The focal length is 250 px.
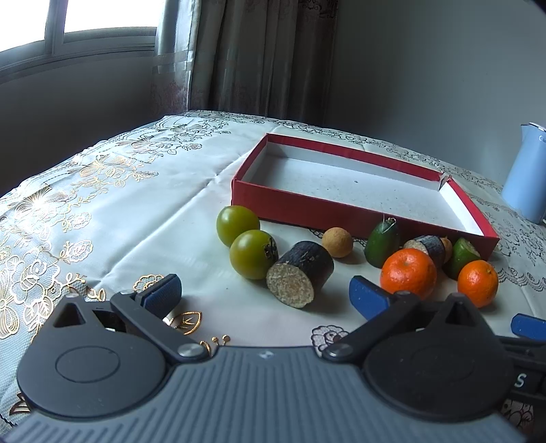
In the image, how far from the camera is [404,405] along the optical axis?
0.036m

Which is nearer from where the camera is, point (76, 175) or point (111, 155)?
point (76, 175)

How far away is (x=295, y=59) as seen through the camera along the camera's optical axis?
3.445 ft

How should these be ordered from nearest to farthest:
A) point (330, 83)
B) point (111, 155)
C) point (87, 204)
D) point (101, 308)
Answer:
1. point (101, 308)
2. point (87, 204)
3. point (111, 155)
4. point (330, 83)

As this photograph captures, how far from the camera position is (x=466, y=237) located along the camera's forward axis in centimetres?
20.2

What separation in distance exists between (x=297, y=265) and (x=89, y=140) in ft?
2.693

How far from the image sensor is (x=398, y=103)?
102.2 cm

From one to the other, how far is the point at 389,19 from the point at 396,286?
4.416 feet

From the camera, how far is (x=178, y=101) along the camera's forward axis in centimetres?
69.8

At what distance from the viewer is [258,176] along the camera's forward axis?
1.039 ft

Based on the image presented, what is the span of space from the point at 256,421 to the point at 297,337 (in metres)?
0.103

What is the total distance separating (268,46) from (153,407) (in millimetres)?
1014

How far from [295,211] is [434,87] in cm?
114.9

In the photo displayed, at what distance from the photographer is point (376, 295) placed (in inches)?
4.18

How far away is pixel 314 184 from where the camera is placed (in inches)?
12.44

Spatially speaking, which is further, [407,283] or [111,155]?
[111,155]

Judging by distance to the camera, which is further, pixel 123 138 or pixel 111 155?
pixel 123 138

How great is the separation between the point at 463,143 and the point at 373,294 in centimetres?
119.2

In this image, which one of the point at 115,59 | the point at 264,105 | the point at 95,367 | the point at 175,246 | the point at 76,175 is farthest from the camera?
the point at 264,105

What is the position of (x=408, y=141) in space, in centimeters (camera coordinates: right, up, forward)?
(69.0, 35.8, 105.2)

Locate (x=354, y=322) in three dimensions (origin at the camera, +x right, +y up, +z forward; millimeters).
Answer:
(57, -69, 147)

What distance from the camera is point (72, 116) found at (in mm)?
574

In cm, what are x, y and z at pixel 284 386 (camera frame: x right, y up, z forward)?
(0.4, -3.9, 4.8)
